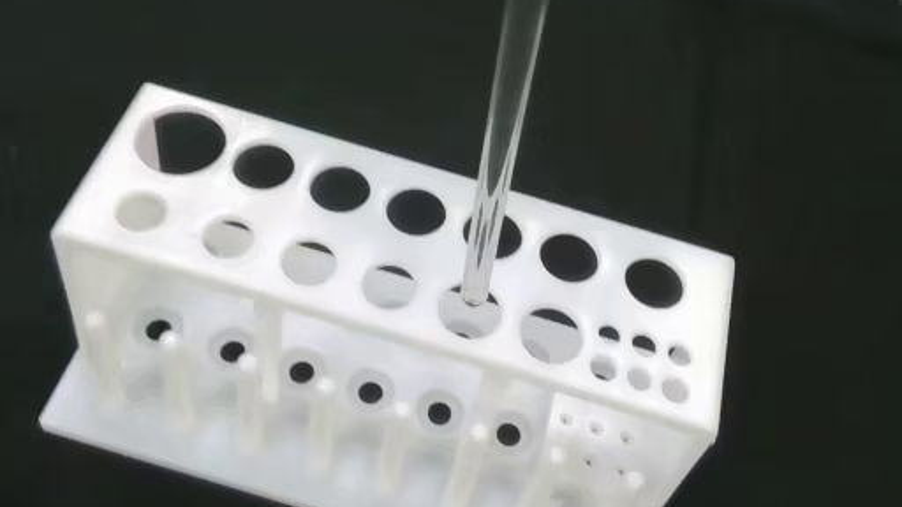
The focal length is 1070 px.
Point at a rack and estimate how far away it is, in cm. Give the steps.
Pixel: (372, 312)
Edge pixels: (53, 244), (713, 441)
Apparent span = √((713 − 53)² + (441 − 244)²) = 689 px
Physical span ≈ 22.7 cm
Distance from the camera = focal length × physical span ÷ apparent span = 1070 × 22.7 ÷ 689 = 35.3 cm
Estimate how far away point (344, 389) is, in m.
0.42
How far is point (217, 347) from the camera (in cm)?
42.9
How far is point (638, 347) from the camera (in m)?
0.37
